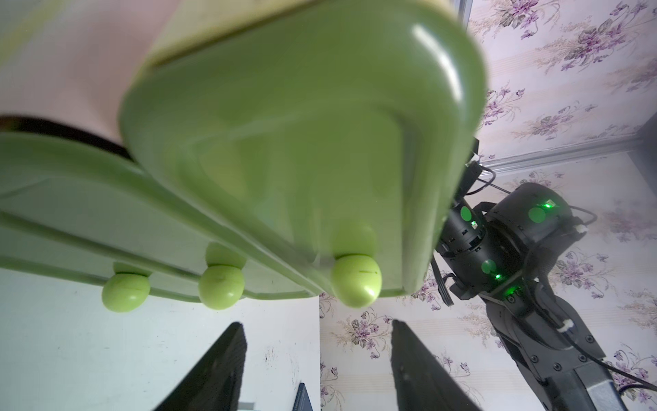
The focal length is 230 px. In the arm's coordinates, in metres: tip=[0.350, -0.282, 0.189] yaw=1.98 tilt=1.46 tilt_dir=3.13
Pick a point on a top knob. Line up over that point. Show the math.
Top knob: pixel (355, 281)
Going straight down, the gripper lands at: (28, 351)
Error right in the image ≈ -0.006 m, after correcting for the viewing angle (in raw pixels, the point is right of the landing spot)
Error up in the image ≈ 0.017 m
Image right, in the arm's axes = (cos(yaw), sin(yaw)) = (cos(1.98), sin(1.98)) = (-0.398, 0.917)
Image up, in the arm's axes = (-sin(yaw), cos(yaw)) = (-0.917, -0.398)
Move = error right · image right + error up · image up = -0.006 · (-0.398, 0.917) + 0.017 · (-0.917, -0.398) = (-0.013, -0.012) m
Target = tip + move = (0.350, -0.282) + (-0.013, -0.012) = (0.337, -0.294) m
Distance to move = √((-0.013)² + (-0.012)²) = 0.018 m
Lined up before moving (within 0.02 m)? 0.018 < 0.02, so yes
